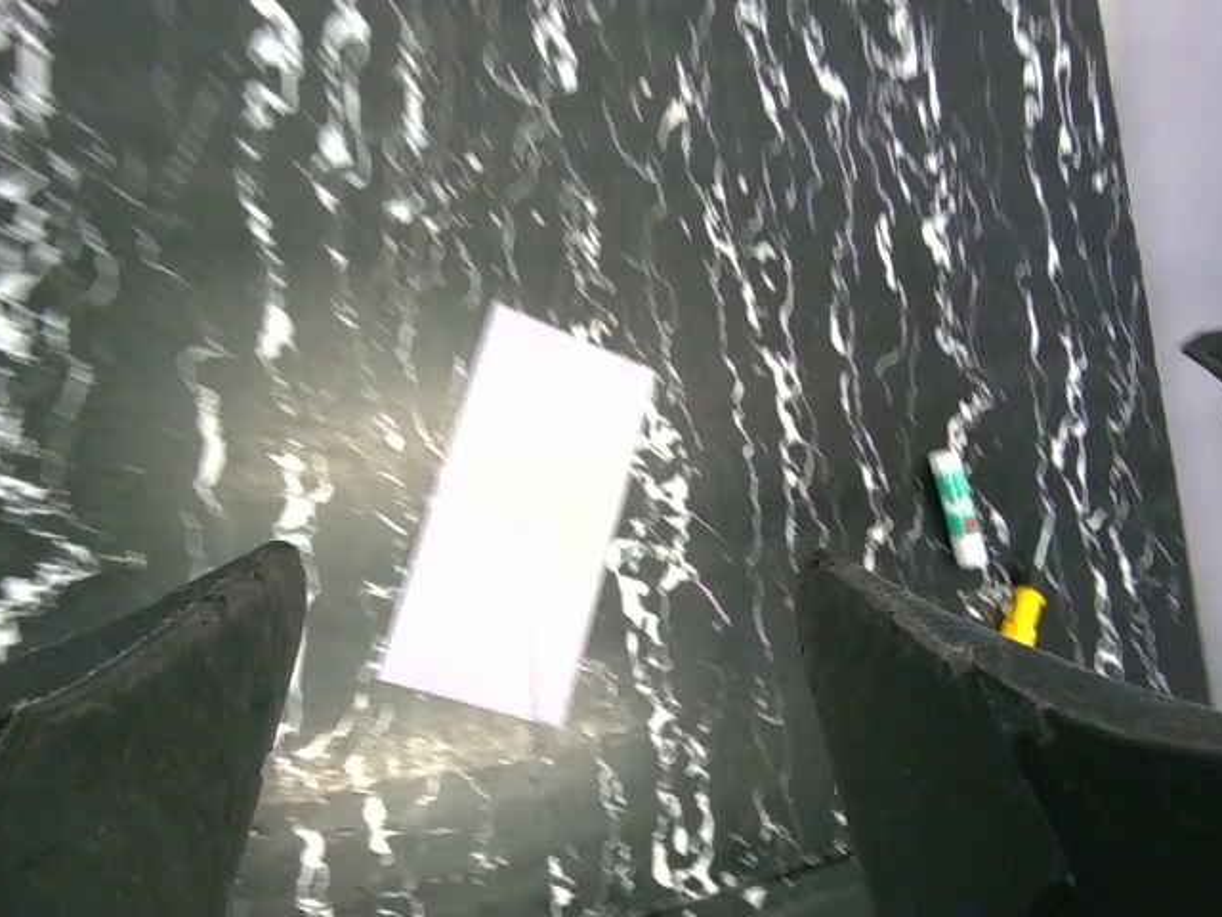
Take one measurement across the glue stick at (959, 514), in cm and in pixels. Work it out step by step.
True span ~ 8.7 cm
Edge pixels: (943, 450), (974, 568)
Apparent span = sqrt((974 - 943)**2 + (568 - 450)**2) = 122 px
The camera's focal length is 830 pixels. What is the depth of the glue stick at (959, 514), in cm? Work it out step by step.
Depth = focal length * true span / apparent span = 830 * 8.7 / 122 = 59.2 cm
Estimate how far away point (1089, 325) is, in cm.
67.7
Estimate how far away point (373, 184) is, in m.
0.462
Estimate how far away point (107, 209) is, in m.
0.409
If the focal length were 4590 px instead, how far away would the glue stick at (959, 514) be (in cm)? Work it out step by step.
Depth = focal length * true span / apparent span = 4590 * 8.7 / 122 = 327.3 cm
